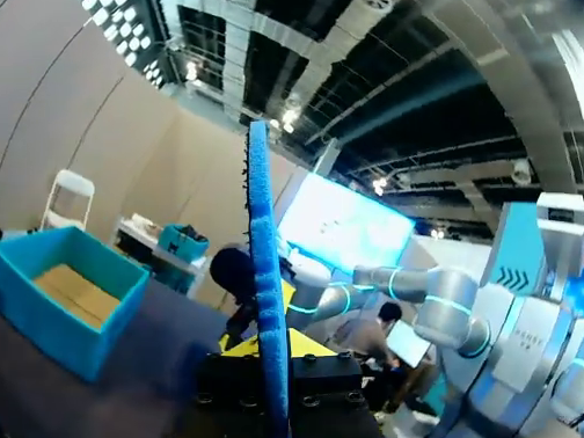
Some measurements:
1. I want to know how far the spot at pixel (467,279) is from the camera. Round it. Spell it out.
forty-two centimetres
2. What is the Euclidean distance between the spot at pixel (285,117) and the spot at pixel (189,167)? Round it. Spell it out.
four hundred sixty-five centimetres
3. From this vantage point, how far off is the spot at pixel (440,87)? Round it. Spell it out.
three hundred seventeen centimetres
4. Estimate the distance between the camera and the spot at pixel (189,167). Round it. Spell it out.
two hundred thirty-one centimetres
5. State how much farther from the camera the spot at pixel (285,117) is than the spot at pixel (351,305). Round it. Spell it out.
five hundred sixty-five centimetres
6. is the spot at pixel (487,181) closer than 180 centimetres to the camera
nope
